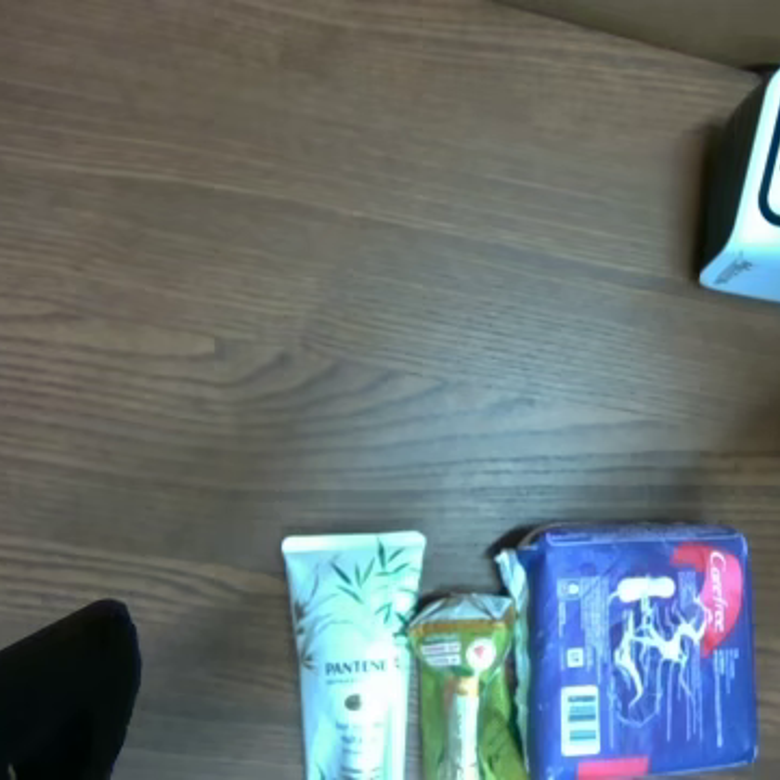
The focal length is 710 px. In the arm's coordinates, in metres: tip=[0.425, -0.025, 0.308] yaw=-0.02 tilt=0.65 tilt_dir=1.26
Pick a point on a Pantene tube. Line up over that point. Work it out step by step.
Pantene tube: at (354, 570)
Where the gripper would land: (377, 538)
Error right in the image ~ -0.012 m
Error up in the image ~ -0.017 m
Image right, in the arm's axes = (cos(yaw), sin(yaw)) = (cos(-0.02), sin(-0.02)) = (1.000, -0.020)
Image up, in the arm's axes = (-sin(yaw), cos(yaw)) = (0.020, 1.000)
Move = error right * image right + error up * image up = -0.012 * (1.000, -0.020) + (-0.017) * (0.020, 1.000) = (-0.012, -0.017) m
New position = tip + move = (0.425, -0.025) + (-0.012, -0.017) = (0.413, -0.042) m
Length of the move = sqrt((-0.012)**2 + (-0.017)**2) = 0.021 m
Already lined up (within 0.02 m)? 0.021 >= 0.02, so no
